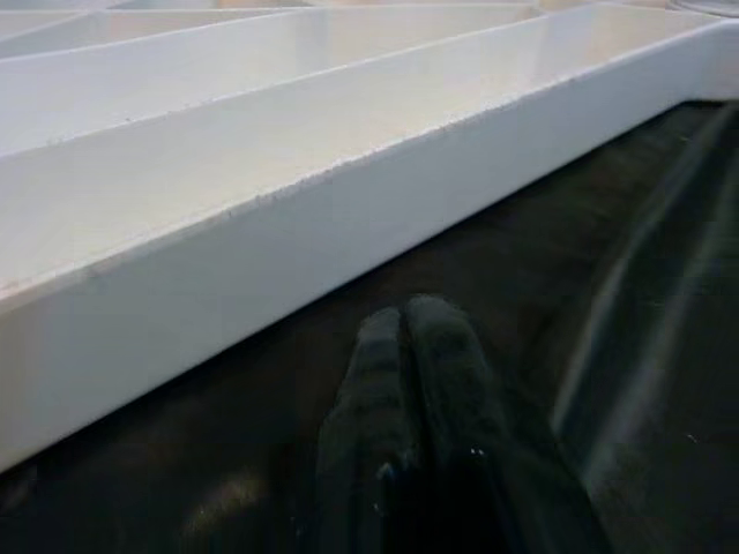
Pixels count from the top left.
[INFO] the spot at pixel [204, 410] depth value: 10.7 centimeters
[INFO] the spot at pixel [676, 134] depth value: 22.7 centimeters
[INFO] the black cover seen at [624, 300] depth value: 13.8 centimeters
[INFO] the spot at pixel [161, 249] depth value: 8.4 centimeters
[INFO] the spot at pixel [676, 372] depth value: 11.9 centimeters
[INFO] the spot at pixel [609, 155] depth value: 20.9 centimeters
